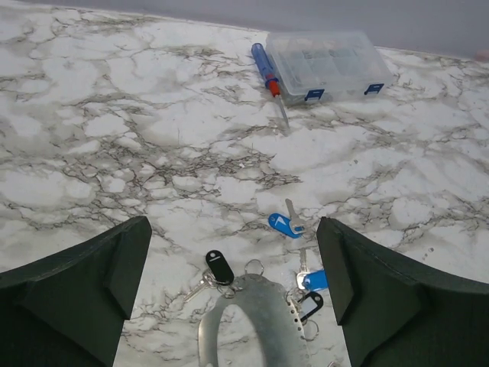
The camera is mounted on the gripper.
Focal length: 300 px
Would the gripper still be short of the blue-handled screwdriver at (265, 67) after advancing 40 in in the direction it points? No
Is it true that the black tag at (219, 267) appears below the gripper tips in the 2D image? Yes
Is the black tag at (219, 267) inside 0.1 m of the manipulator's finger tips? No
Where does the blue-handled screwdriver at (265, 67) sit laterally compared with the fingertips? Right: 0.039 m
